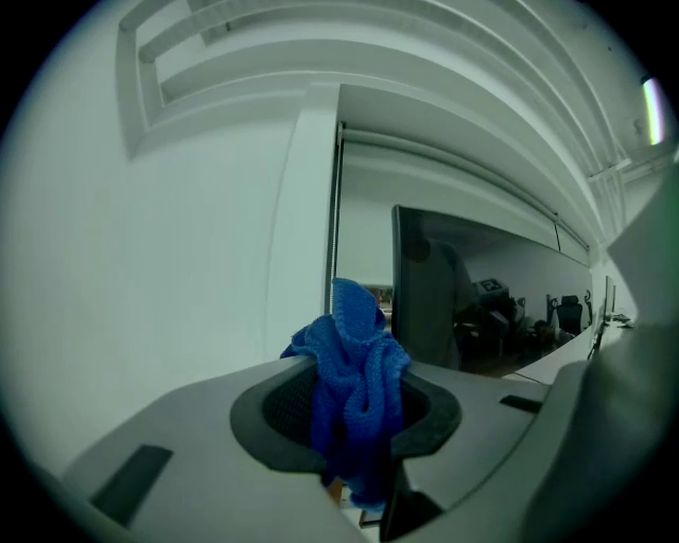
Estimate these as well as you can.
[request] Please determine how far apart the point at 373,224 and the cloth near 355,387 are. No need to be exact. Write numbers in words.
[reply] Fifty centimetres.
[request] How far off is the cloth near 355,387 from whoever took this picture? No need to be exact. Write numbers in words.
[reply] Eight centimetres.
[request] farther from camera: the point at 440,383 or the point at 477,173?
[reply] The point at 477,173.
